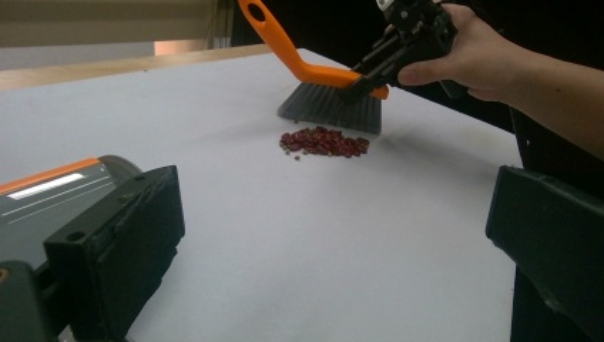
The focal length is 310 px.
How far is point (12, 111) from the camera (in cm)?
29.7
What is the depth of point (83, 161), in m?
0.253
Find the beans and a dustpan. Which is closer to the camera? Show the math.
Beans: at (324, 141), depth ~ 37.3 cm
Dustpan: at (50, 193), depth ~ 22.0 cm
Compare the depths: 22.0 < 37.3
Closer: dustpan
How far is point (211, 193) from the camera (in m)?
0.264
